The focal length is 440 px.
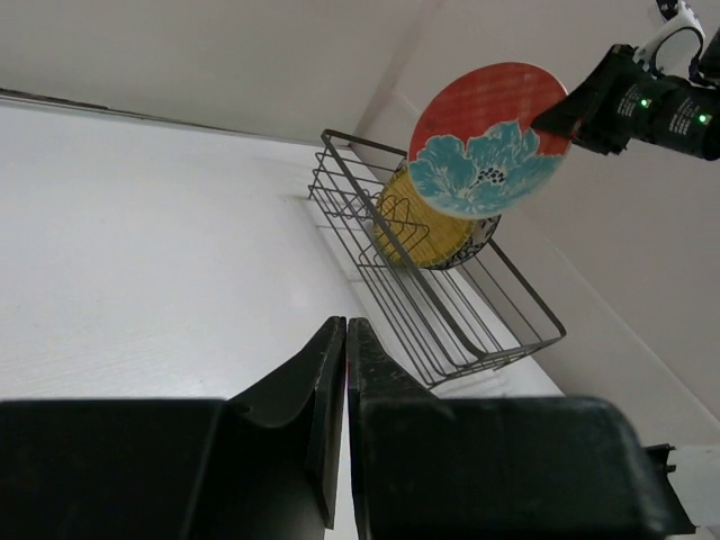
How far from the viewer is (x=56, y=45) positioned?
0.523 metres

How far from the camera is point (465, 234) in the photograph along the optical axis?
638 mm

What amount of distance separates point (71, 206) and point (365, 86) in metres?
0.644

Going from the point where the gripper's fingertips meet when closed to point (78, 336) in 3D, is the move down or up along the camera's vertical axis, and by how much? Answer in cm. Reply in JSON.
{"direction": "down", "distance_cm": 3.3}

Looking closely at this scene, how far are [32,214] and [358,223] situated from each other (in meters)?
0.427

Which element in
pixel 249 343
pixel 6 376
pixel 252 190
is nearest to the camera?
pixel 6 376

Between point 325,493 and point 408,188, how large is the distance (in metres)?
0.635

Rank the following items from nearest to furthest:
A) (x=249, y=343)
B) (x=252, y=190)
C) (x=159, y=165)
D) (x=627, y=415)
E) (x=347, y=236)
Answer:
(x=249, y=343)
(x=159, y=165)
(x=252, y=190)
(x=347, y=236)
(x=627, y=415)

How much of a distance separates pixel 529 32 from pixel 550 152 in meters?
0.361

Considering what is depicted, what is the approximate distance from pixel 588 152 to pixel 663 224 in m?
0.161

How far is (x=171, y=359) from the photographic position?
386mm

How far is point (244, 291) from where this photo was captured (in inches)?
19.32

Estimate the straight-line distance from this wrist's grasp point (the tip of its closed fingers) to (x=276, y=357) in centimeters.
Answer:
32.1

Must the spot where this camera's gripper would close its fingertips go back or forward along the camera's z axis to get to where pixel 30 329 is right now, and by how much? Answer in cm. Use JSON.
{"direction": "forward", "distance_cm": 18.9}

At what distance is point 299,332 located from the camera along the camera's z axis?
19.48 inches

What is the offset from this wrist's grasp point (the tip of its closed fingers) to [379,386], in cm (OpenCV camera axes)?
(0.9, 0.5, -6.3)

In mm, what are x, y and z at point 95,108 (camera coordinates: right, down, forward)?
(-359, -225, 583)

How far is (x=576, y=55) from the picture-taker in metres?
0.703

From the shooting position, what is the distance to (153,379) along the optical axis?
36.4 cm

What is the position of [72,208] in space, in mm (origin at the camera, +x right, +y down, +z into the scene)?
(-292, -68, 438)

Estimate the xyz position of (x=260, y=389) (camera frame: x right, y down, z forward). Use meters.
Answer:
(-0.020, 0.022, 0.085)

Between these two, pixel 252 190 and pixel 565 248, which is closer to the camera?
pixel 252 190

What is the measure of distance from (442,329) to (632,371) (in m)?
0.351

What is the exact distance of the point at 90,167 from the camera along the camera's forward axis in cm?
49.1

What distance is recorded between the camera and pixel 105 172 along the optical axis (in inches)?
19.64

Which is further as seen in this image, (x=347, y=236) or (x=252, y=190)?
(x=347, y=236)
